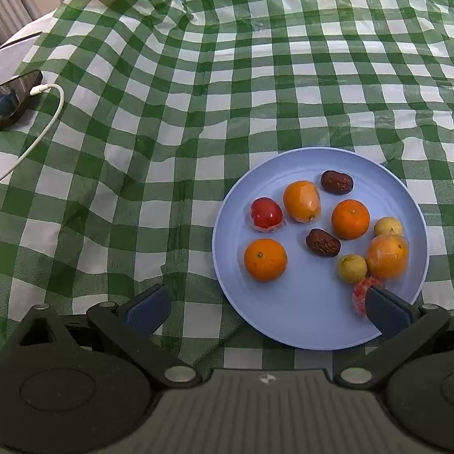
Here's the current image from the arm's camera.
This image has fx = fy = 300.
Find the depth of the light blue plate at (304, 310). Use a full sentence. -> The light blue plate at (304, 310) appears at a camera distance of 25.2 centimetres.
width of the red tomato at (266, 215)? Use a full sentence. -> In reality, the red tomato at (266, 215) is 3.0 centimetres wide.
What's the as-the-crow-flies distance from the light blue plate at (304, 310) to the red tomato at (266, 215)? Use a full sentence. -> Going straight from the light blue plate at (304, 310) to the red tomato at (266, 215) covers 9.3 centimetres.
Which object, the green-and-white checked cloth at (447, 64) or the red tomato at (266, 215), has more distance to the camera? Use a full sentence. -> Seen from the camera, of the green-and-white checked cloth at (447, 64) and the red tomato at (266, 215) the further one is the green-and-white checked cloth.
